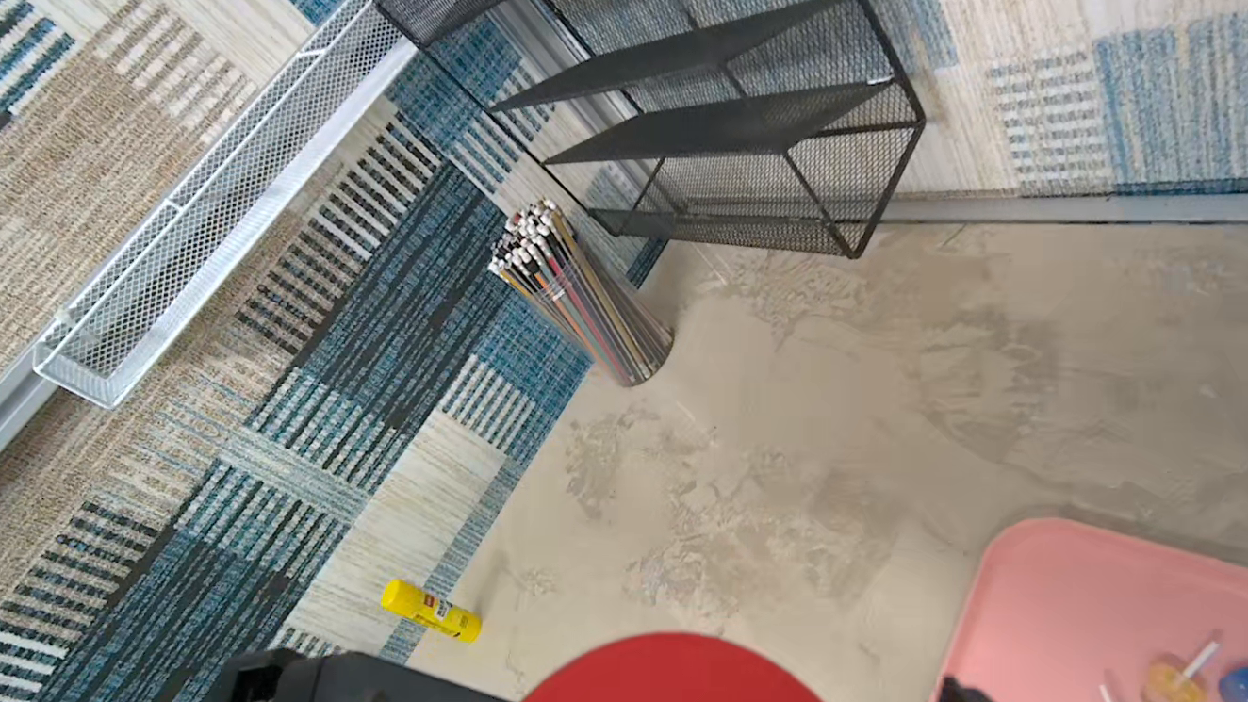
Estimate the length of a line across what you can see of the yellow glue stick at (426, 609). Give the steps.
Real size ≈ 9.8 cm
Opposite edges: (385, 590), (480, 635)
Size in the image = √((480 - 385)² + (635 - 590)²) = 105 px
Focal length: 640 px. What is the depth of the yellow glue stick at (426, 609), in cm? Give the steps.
Depth = focal length · real size / size in the image = 640 · 9.8 / 105 = 59.7 cm
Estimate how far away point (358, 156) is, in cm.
63.1
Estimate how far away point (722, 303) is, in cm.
66.1
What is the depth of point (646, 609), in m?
0.51
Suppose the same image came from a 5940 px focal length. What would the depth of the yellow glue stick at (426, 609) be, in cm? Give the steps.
Depth = focal length · real size / size in the image = 5940 · 9.8 / 105 = 554.4 cm
